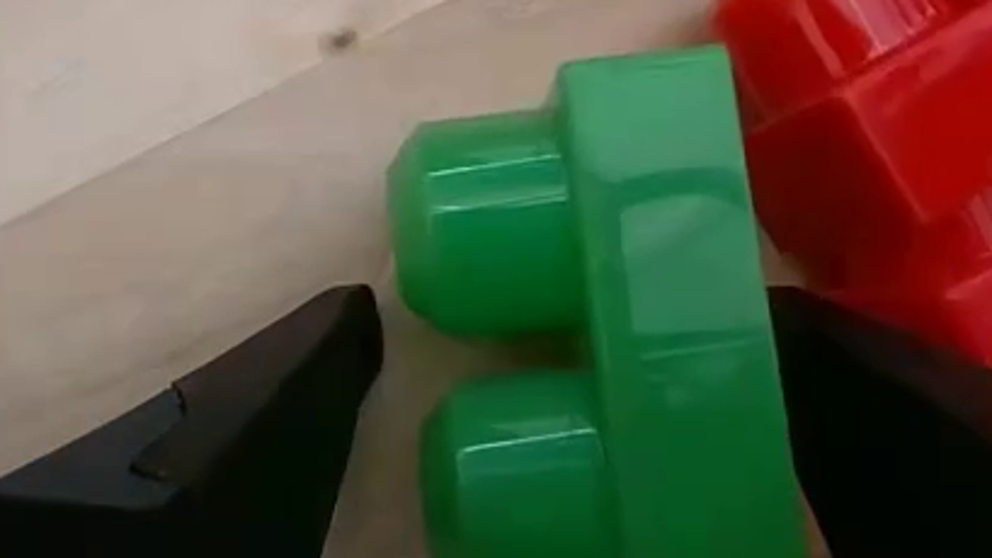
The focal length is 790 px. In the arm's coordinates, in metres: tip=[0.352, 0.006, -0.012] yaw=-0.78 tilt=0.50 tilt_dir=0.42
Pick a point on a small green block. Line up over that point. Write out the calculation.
Small green block: pixel (631, 352)
Spot straight below the gripper: (552, 328)
Gap right in the picture ≈ -0.002 m
Gap up in the picture ≈ -0.001 m
Picture right, in the arm's axes = (cos(yaw), sin(yaw)) = (cos(-0.78), sin(-0.78)) = (0.711, -0.703)
Picture up, in the arm's axes = (-sin(yaw), cos(yaw)) = (0.703, 0.711)
Move = gap right · picture right + gap up · picture up = -0.002 · (0.711, -0.703) + (-0.001) · (0.703, 0.711) = (-0.002, 0.001) m
Goal = tip + move = (0.352, 0.006) + (-0.002, 0.001) = (0.350, 0.007) m
Length of the move = √((-0.002)² + 0.001²) = 0.002 m
Lined up before moving (within 0.02 m)? 0.002 < 0.02, so yes
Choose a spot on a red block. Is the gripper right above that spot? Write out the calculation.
Red block: pixel (981, 64)
Spot straight below the gripper: (552, 328)
Gap right in the picture ≈ 0.040 m
Gap up in the picture ≈ 0.030 m
Picture right, in the arm's axes = (cos(yaw), sin(yaw)) = (cos(-0.78), sin(-0.78)) = (0.711, -0.703)
Picture up, in the arm's axes = (-sin(yaw), cos(yaw)) = (0.703, 0.711)
Move = gap right · picture right + gap up · picture up = 0.040 · (0.711, -0.703) + 0.030 · (0.703, 0.711) = (0.050, -0.007) m
Goal = tip + move = (0.352, 0.006) + (0.050, -0.007) = (0.402, -0.001) m
Length of the move = √(0.050² + (-0.007)²) = 0.050 m
Lined up (within 0.02 m)? 0.050 ≥ 0.02, so no
